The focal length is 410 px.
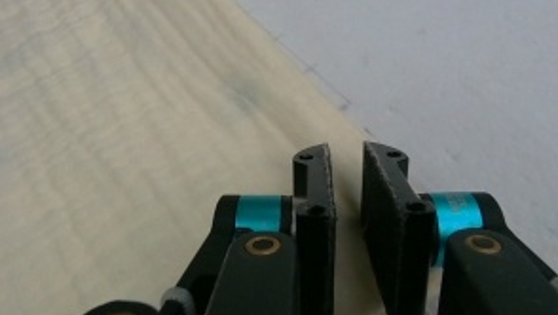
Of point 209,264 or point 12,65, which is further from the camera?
point 12,65

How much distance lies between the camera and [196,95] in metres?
0.144

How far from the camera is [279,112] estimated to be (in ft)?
0.396

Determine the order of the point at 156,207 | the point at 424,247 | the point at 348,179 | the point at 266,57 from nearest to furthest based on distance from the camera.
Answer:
the point at 424,247 < the point at 348,179 < the point at 156,207 < the point at 266,57

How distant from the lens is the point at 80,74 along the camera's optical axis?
16.1cm

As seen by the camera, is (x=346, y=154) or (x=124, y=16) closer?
(x=346, y=154)

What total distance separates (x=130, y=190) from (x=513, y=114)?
0.383 feet

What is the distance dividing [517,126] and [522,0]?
0.051m

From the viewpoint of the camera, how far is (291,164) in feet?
0.355

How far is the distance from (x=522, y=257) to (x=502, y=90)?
0.075 metres

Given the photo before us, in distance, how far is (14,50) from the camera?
176 millimetres

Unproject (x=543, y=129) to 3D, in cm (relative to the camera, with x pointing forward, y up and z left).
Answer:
(11.1, 0.8, -7.4)

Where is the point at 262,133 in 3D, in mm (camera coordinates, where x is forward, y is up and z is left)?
(117, 7, 4)

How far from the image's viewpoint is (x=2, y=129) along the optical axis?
155 millimetres

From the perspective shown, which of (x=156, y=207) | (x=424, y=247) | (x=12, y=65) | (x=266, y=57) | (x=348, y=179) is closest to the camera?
(x=424, y=247)

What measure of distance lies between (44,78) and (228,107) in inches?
3.23

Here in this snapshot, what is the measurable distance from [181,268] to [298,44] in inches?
3.33

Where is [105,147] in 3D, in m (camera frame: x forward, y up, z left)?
(0.141, 0.003, 0.058)

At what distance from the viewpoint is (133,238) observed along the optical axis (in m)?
0.122

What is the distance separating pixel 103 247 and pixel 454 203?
9.8 cm

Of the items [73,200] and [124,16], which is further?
[124,16]

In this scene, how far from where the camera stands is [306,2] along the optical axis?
0.510 feet

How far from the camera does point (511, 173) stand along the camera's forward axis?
107 mm
